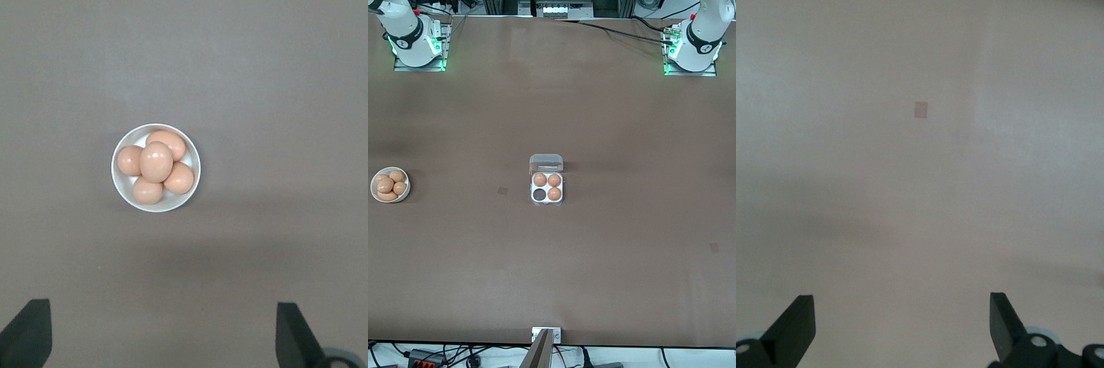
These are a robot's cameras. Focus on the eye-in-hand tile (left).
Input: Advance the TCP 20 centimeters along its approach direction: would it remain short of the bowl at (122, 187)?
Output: Yes.
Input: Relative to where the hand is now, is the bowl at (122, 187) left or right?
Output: Hmm, left.
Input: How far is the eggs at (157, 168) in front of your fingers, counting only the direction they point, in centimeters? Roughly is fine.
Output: 35 centimeters.
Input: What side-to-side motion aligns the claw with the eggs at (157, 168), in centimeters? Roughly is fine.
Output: My estimate is 3 centimeters left.
